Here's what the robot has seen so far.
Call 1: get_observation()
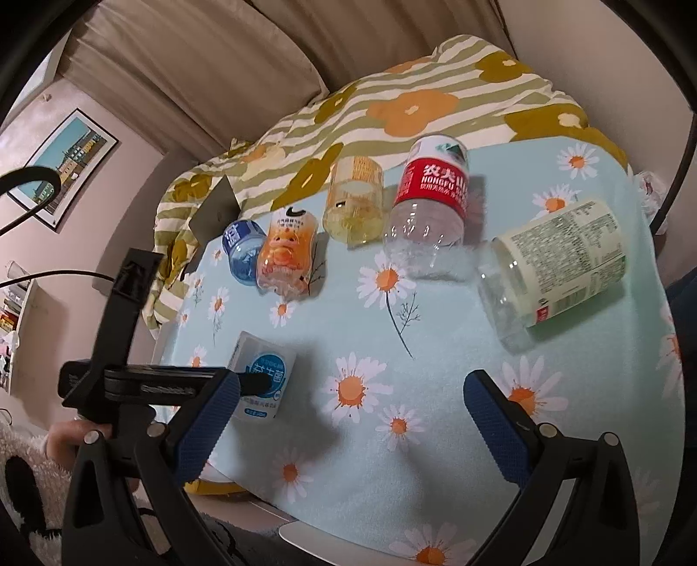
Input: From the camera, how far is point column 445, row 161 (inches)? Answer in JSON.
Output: {"answer_in": 7.5}
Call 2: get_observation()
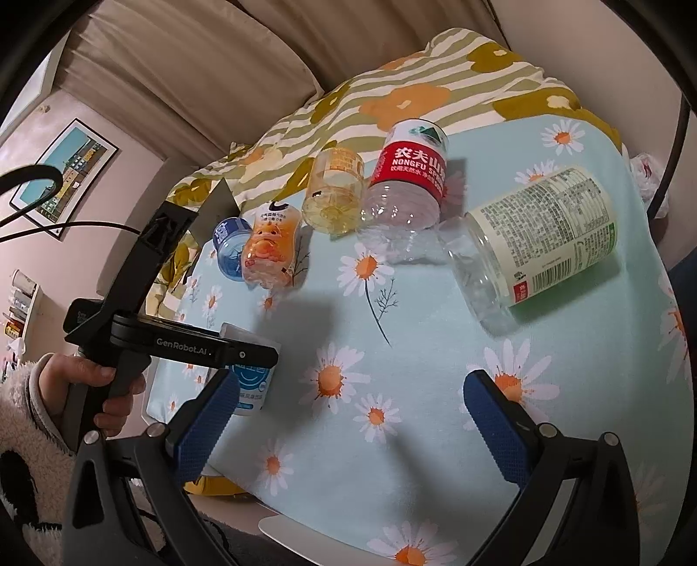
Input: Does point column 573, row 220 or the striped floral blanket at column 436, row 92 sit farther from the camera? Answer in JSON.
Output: {"answer": "striped floral blanket at column 436, row 92"}
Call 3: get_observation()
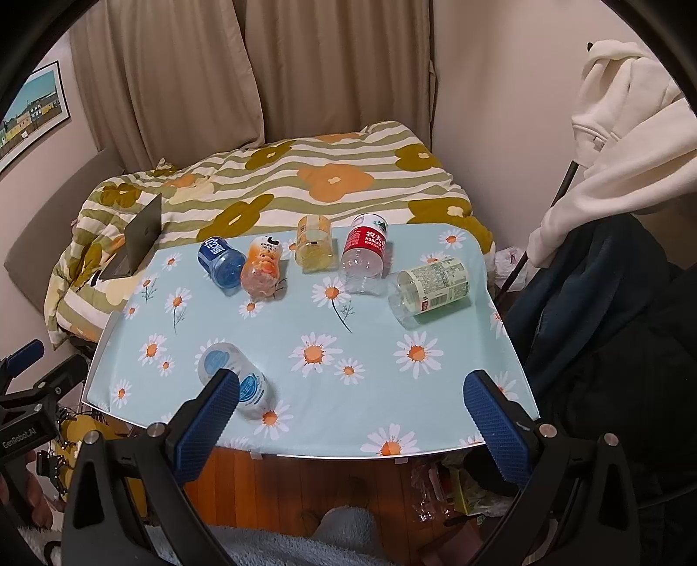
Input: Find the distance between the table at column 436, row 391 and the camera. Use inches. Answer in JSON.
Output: {"answer_in": 11.8}
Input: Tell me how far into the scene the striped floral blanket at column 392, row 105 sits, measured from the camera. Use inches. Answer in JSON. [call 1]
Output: {"answer_in": 27.4}
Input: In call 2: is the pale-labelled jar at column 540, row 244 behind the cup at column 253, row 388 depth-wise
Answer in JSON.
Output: {"answer": false}
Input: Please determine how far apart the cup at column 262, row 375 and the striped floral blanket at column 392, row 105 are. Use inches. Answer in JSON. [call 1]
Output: {"answer_in": 34.2}
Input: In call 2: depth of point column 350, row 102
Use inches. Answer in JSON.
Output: {"answer_in": 29.8}
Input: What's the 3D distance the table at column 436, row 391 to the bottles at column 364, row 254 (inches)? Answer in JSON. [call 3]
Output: {"answer_in": 8.1}
